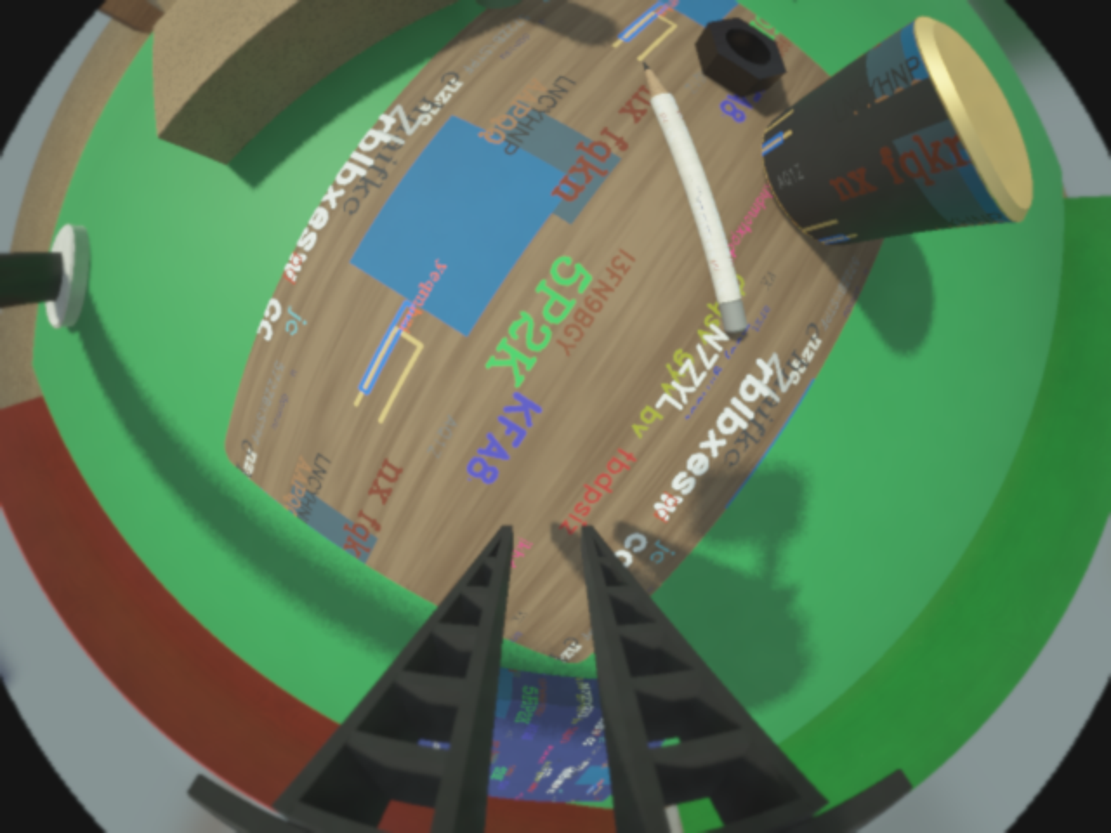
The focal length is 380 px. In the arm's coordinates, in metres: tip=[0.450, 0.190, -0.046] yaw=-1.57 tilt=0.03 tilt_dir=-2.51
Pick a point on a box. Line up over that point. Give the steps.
Box: at (547, 740)
Spot straight below the gripper: (545, 498)
Error right in the picture ≈ -0.001 m
Error up in the picture ≈ -0.172 m
Picture right, in the arm's axes = (cos(yaw), sin(yaw)) = (cos(-1.57), sin(-1.57)) = (0.001, -1.000)
Picture up, in the arm's axes = (-sin(yaw), cos(yaw)) = (1.000, 0.001)
Move = error right · picture right + error up · picture up = -0.001 · (0.001, -1.000) + (-0.172) · (1.000, 0.001) = (-0.172, 0.001) m
Goal = tip + move = (0.450, 0.190) + (-0.172, 0.001) = (0.278, 0.191) m
Distance to move = √((-0.172)² + 0.001²) = 0.172 m
Lined up before moving (within 0.02 m)? 0.172 ≥ 0.02, so no
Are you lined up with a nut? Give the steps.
Nut: at (735, 68)
Spot straight below the gripper: (545, 498)
Error right in the picture ≈ 0.083 m
Error up in the picture ≈ 0.204 m
Picture right, in the arm's axes = (cos(yaw), sin(yaw)) = (cos(-1.57), sin(-1.57)) = (0.001, -1.000)
Picture up, in the arm's axes = (-sin(yaw), cos(yaw)) = (1.000, 0.001)
Move = error right · picture right + error up · picture up = 0.083 · (0.001, -1.000) + 0.204 · (1.000, 0.001) = (0.204, -0.083) m
Goal = tip + move = (0.450, 0.190) + (0.204, -0.083) = (0.654, 0.107) m
Distance to move = √(0.204² + (-0.083)²) = 0.220 m
Lined up (within 0.02 m)? 0.220 ≥ 0.02, so no
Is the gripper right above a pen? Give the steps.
Pen: at (700, 205)
Spot straight below the gripper: (545, 498)
Error right in the picture ≈ 0.062 m
Error up in the picture ≈ 0.129 m
Picture right, in the arm's axes = (cos(yaw), sin(yaw)) = (cos(-1.57), sin(-1.57)) = (0.001, -1.000)
Picture up, in the arm's axes = (-sin(yaw), cos(yaw)) = (1.000, 0.001)
Move = error right · picture right + error up · picture up = 0.062 · (0.001, -1.000) + 0.129 · (1.000, 0.001) = (0.129, -0.062) m
Goal = tip + move = (0.450, 0.190) + (0.129, -0.062) = (0.579, 0.128) m
Distance to move = √(0.129² + (-0.062)²) = 0.143 m
Lined up (within 0.02 m)? 0.143 ≥ 0.02, so no
